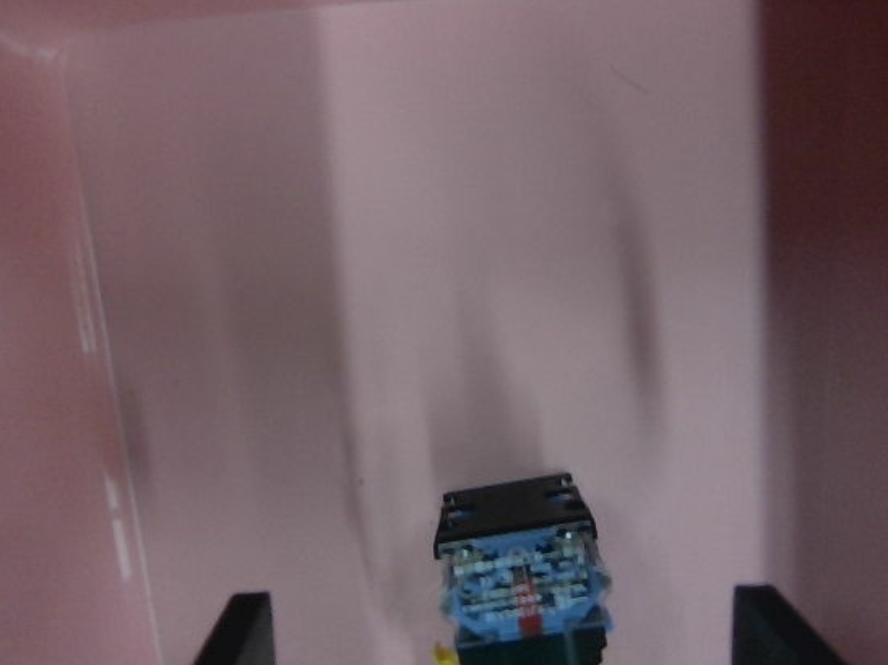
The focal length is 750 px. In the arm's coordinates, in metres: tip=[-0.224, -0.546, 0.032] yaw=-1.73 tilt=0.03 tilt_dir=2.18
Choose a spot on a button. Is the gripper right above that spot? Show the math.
Button: at (523, 584)
Where the gripper would land: (497, 606)
Error right in the picture ≈ 0.005 m
Error up in the picture ≈ 0.004 m
Picture right, in the arm's axes = (cos(yaw), sin(yaw)) = (cos(-1.73), sin(-1.73)) = (-0.159, -0.987)
Picture up, in the arm's axes = (-sin(yaw), cos(yaw)) = (0.987, -0.159)
Move = error right * picture right + error up * picture up = 0.005 * (-0.159, -0.987) + 0.004 * (0.987, -0.159) = (0.003, -0.006) m
New position = tip + move = (-0.224, -0.546) + (0.003, -0.006) = (-0.221, -0.552) m
Distance to move = sqrt(0.003^2 + (-0.006)^2) = 0.007 m
Lined up (within 0.02 m)? 0.007 < 0.02, so yes
